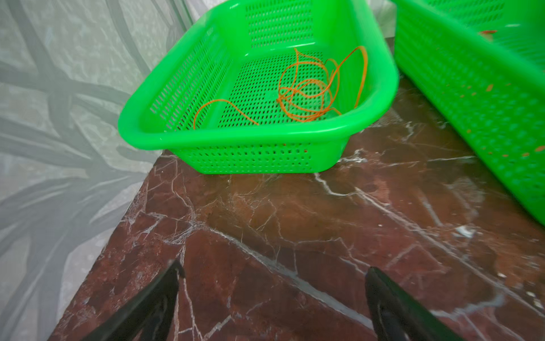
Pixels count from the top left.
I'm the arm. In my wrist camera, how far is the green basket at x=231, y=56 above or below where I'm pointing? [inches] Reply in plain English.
For the arm to point straight at the green basket at x=231, y=56, its up/down shift in the gripper's own frame is 4.2 inches up.
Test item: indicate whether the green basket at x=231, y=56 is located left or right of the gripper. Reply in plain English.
The lateral correction needed for the green basket at x=231, y=56 is to the left.
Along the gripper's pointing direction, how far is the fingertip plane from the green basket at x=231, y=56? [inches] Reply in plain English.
Counting only the direction the gripper points, the green basket at x=231, y=56 is ahead of the jaw tips by 16.0 inches.
